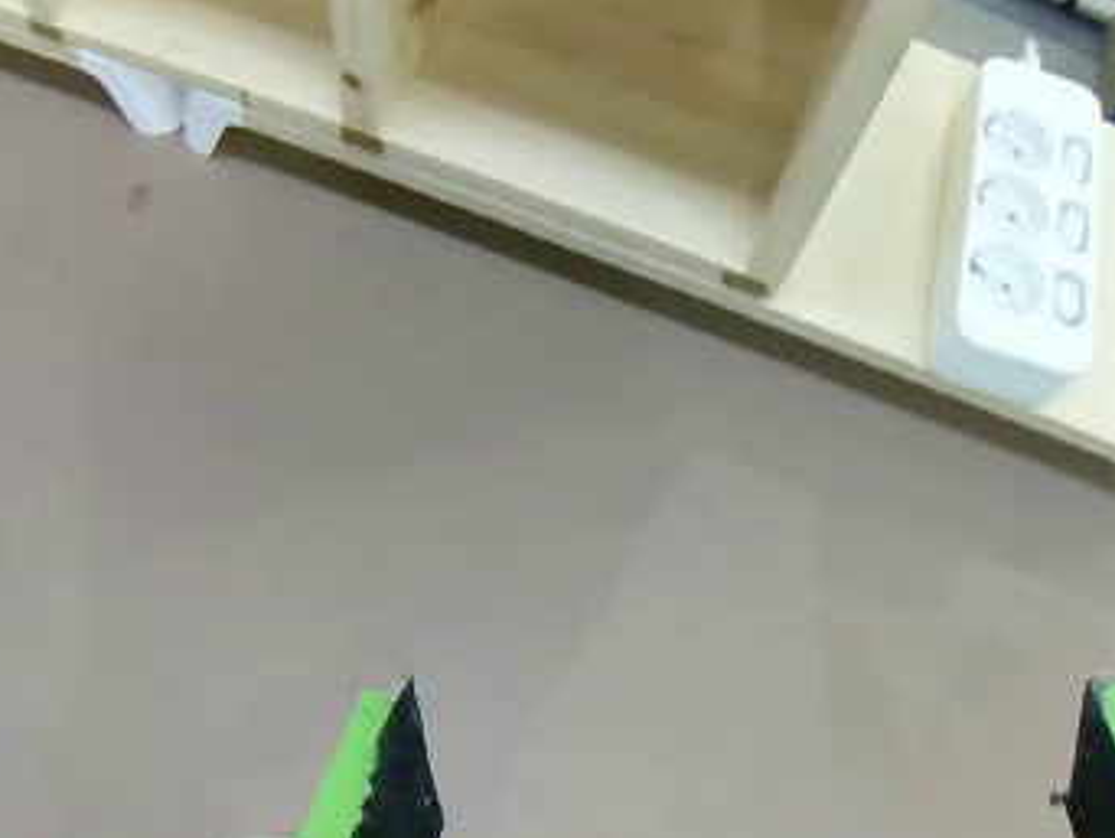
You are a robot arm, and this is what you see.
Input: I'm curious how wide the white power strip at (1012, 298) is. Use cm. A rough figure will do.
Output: Best guess: 8 centimetres.
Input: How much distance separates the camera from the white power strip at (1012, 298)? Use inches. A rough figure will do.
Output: Around 21 inches.
